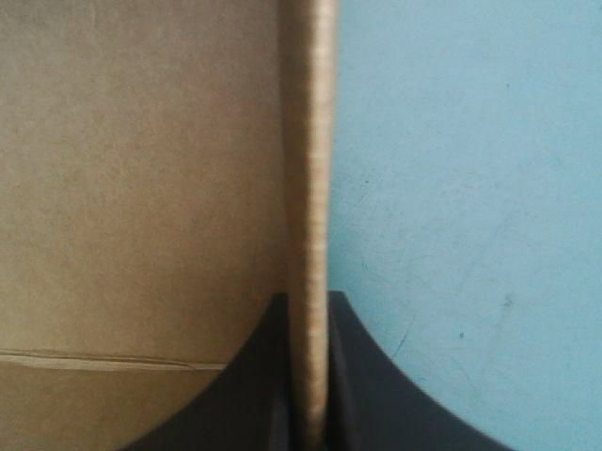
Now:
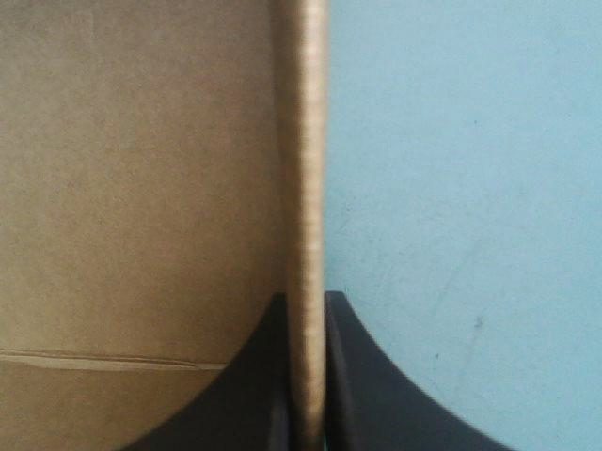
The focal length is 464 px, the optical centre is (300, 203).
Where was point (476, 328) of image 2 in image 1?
[505, 306]
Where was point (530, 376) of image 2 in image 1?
[563, 357]
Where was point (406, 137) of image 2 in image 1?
[430, 103]
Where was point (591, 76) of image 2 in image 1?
out of view
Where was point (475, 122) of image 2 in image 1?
[507, 85]
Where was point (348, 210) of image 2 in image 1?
[367, 183]
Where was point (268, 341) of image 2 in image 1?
on the gripper
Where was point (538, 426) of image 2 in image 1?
[571, 410]
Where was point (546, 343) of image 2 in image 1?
[581, 323]
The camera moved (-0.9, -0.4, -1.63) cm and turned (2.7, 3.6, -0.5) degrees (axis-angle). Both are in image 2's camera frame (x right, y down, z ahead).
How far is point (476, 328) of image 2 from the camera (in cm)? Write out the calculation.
Match in image 1: (505, 306)
Lens distortion: small
Without the rotation = (505, 306) rotated by (-2.7, -3.6, 0.5) degrees = (472, 328)
Disparity in x = 472 - 476 = -4 px, too small to triangulate
Depth by eye ≈ 32.6 cm
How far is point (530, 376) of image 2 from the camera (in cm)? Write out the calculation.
Match in image 1: (563, 357)
Lens distortion: small
Without the rotation = (563, 357) rotated by (-2.7, -3.6, 0.5) degrees = (528, 378)
Disparity in x = 528 - 530 = -2 px, too small to triangulate
Depth by eye ≈ 32.2 cm
